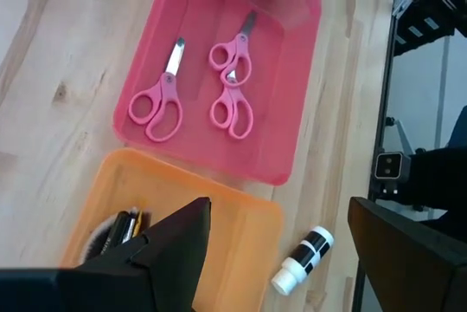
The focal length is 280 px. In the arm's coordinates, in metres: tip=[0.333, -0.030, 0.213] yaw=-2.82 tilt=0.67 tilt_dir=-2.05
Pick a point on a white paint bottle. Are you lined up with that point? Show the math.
White paint bottle: pixel (300, 263)
Where the gripper would land if it went straight down: (163, 194)
Error right in the image ≈ 0.165 m
Error up in the image ≈ -0.089 m
Image right, in the arm's axes = (cos(yaw), sin(yaw)) = (cos(-2.82), sin(-2.82)) = (-0.949, -0.316)
Image up, in the arm's axes = (-sin(yaw), cos(yaw)) = (0.316, -0.949)
Move = error right × image right + error up × image up = 0.165 × (-0.949, -0.316) + (-0.089) × (0.316, -0.949) = (-0.185, 0.032) m
New position = tip + move = (0.333, -0.030) + (-0.185, 0.032) = (0.148, 0.002) m
Distance to move = √((-0.185)² + 0.032²) = 0.188 m
Lined up (within 0.02 m)? 0.188 ≥ 0.02, so no
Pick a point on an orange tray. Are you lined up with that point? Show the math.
Orange tray: pixel (138, 182)
Where the gripper would land if it went straight down: (163, 194)
Error right in the image ≈ -0.026 m
Error up in the image ≈ 0.013 m
Image right, in the arm's axes = (cos(yaw), sin(yaw)) = (cos(-2.82), sin(-2.82)) = (-0.949, -0.316)
Image up, in the arm's axes = (-sin(yaw), cos(yaw)) = (0.316, -0.949)
Move = error right × image right + error up × image up = -0.026 × (-0.949, -0.316) + 0.013 × (0.316, -0.949) = (0.029, -0.004) m
New position = tip + move = (0.333, -0.030) + (0.029, -0.004) = (0.362, -0.034) m
Distance to move = √(0.029² + (-0.004)²) = 0.029 m
Lined up (within 0.02 m)? 0.029 ≥ 0.02, so no
